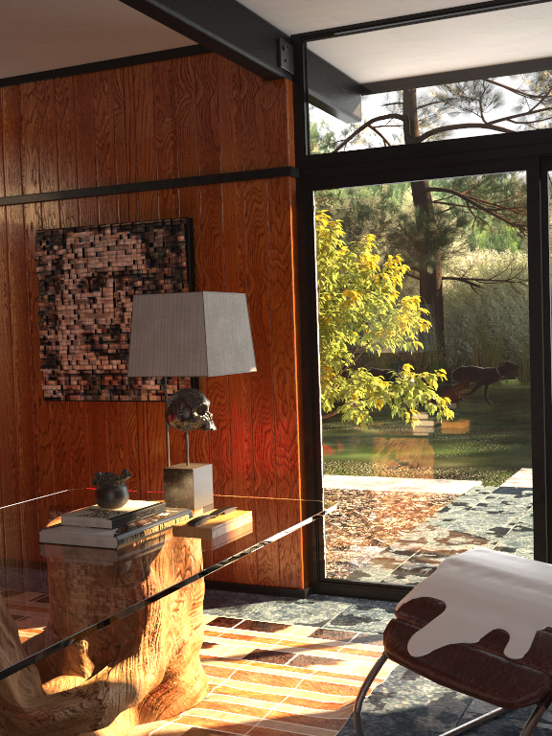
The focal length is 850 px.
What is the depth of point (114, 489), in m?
2.549
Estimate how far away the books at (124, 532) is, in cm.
258.7
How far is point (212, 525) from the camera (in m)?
2.565
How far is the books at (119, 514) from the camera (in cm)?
259.5
